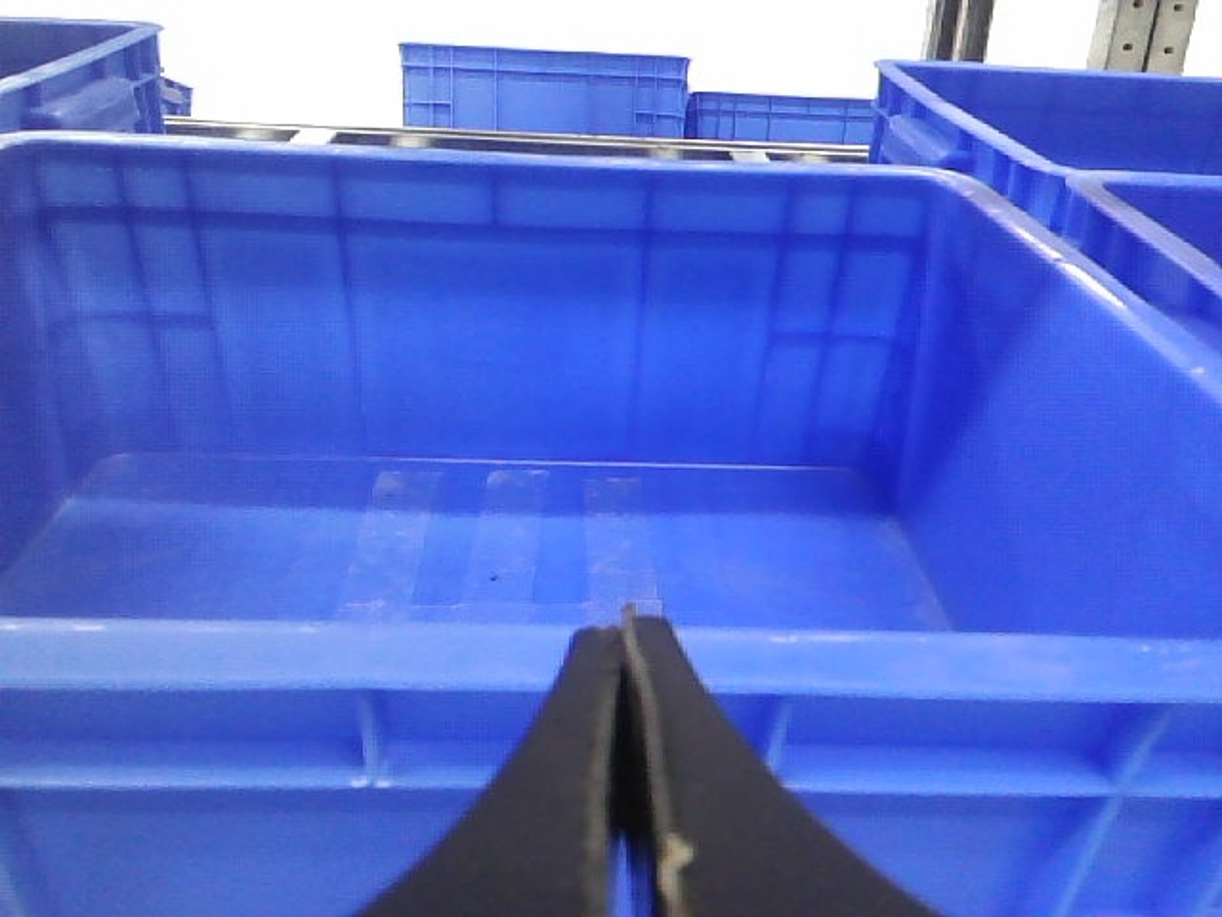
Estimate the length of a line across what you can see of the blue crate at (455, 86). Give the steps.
Physical size ≈ 42.4 cm
Edge pixels: (405, 84), (686, 98)
Size in pixels = √((686 - 405)² + (98 - 84)²) = 281 px
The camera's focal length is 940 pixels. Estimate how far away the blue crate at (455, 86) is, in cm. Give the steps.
Distance = focal length × physical size / size in pixels = 940 × 42.4 / 281 = 141.8 cm
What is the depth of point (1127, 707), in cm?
16.4
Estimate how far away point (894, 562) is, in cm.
43.8
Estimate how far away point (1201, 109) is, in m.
0.74
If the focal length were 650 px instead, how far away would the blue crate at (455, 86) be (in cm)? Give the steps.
Distance = focal length × physical size / size in pixels = 650 × 42.4 / 281 = 98.1 cm
